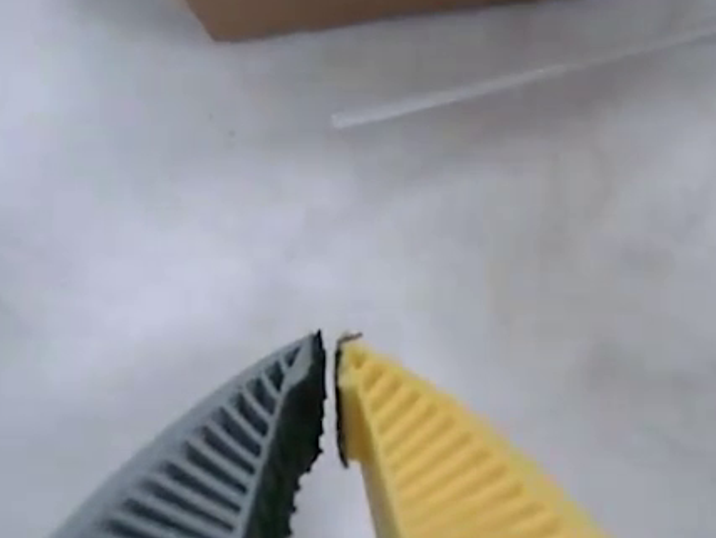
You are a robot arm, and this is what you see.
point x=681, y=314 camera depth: 186 millimetres
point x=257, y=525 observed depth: 95 millimetres
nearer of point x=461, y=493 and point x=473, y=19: Point x=461, y=493
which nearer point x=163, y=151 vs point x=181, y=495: Point x=181, y=495
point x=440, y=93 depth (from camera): 208 millimetres
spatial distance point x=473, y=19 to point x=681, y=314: 98 millimetres
